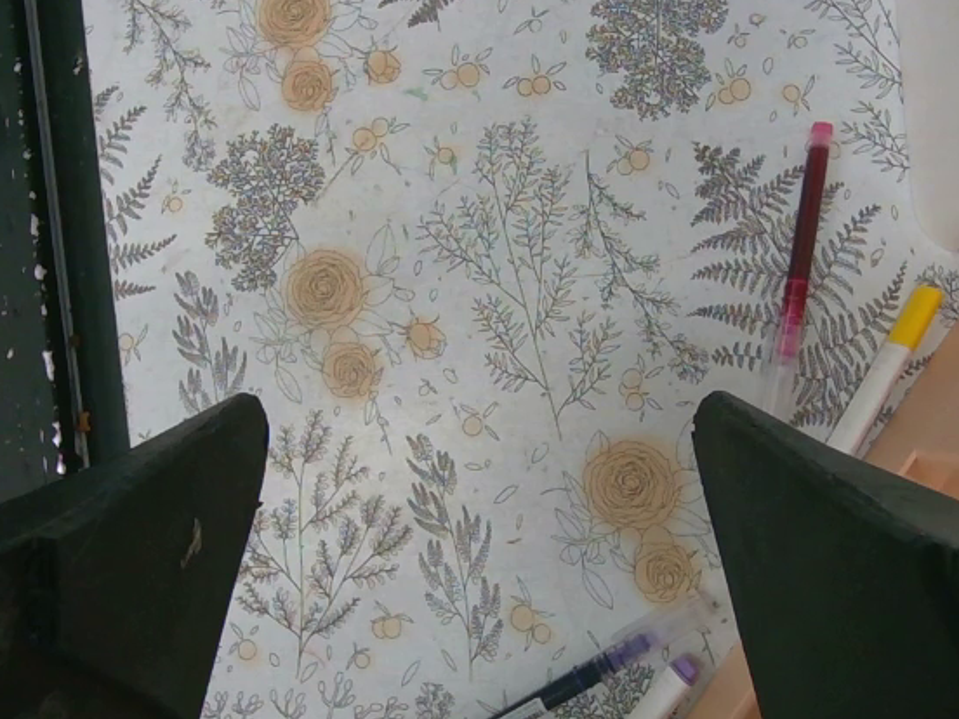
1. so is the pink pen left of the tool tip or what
No.
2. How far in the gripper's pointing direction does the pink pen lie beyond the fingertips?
Approx. 196mm.
